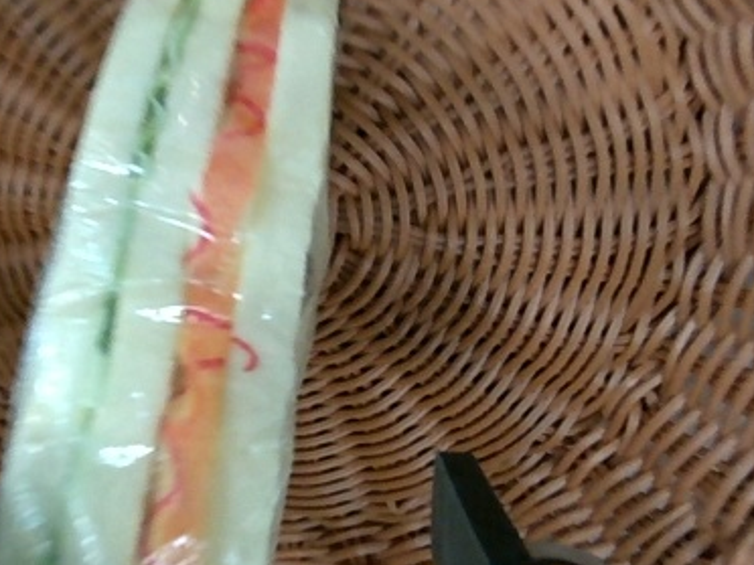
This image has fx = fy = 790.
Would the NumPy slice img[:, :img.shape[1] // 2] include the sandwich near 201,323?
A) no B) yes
B
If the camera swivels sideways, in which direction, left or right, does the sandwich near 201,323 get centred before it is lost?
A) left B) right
A
